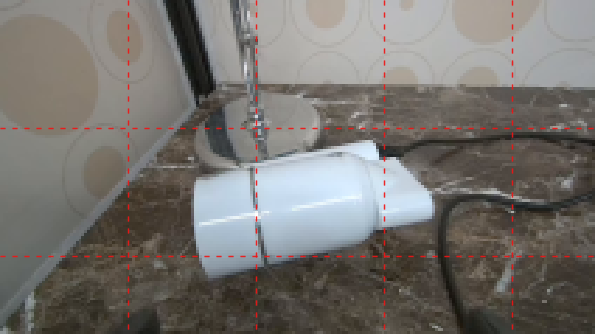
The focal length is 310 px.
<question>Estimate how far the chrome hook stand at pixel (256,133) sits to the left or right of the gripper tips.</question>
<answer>5.9 cm left</answer>
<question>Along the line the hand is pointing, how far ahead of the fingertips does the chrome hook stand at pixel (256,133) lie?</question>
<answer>24.5 cm</answer>
